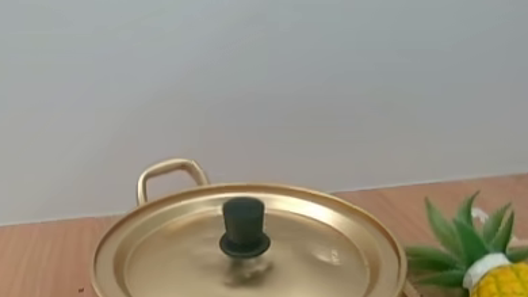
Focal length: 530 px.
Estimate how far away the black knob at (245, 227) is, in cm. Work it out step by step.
Actual size ≈ 3.3 cm
Endpoints: (245, 197), (245, 258)
Size in pixels = 258 - 197 = 61 px
Distance = focal length * actual size / size in pixels = 530 * 3.3 / 61 = 28.7 cm
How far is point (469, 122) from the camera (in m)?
0.49
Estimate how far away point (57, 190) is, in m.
0.48
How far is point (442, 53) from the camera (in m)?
0.46
